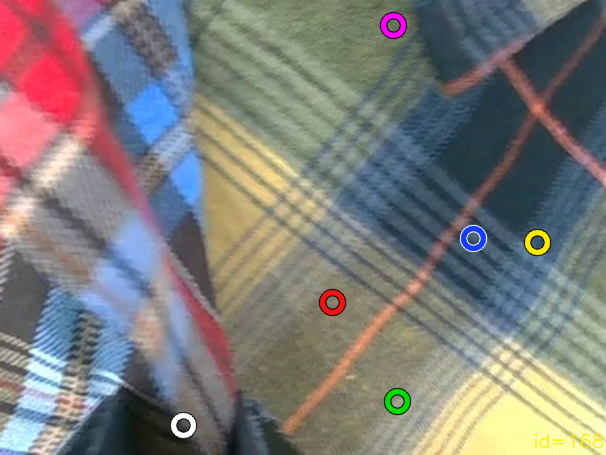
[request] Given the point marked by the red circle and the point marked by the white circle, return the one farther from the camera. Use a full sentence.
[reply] As for the point marked by the red circle and the point marked by the white circle, the farther away is the point marked by the red circle.
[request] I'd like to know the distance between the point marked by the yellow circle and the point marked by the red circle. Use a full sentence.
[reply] From the point marked by the yellow circle to the point marked by the red circle it is 1.8 inches.
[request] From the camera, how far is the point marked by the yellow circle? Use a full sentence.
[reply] The point marked by the yellow circle lies at roughly 6.3 inches from the camera.
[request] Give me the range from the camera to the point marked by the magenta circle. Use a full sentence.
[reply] The picture puts the point marked by the magenta circle at a depth of 5.5 inches.
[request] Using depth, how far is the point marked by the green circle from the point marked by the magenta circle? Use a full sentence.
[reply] The segment joining the point marked by the green circle and the point marked by the magenta circle has a length of 2.8 inches.
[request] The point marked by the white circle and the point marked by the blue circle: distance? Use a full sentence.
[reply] In the real scene, the point marked by the white circle and the point marked by the blue circle are separated by 2.8 inches, point to point.
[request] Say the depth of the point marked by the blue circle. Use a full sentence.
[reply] From the viewpoint of this photo, the point marked by the blue circle is 6.1 inches away.
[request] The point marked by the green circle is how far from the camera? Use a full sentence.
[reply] The point marked by the green circle appears at a camera distance of 5.9 inches.
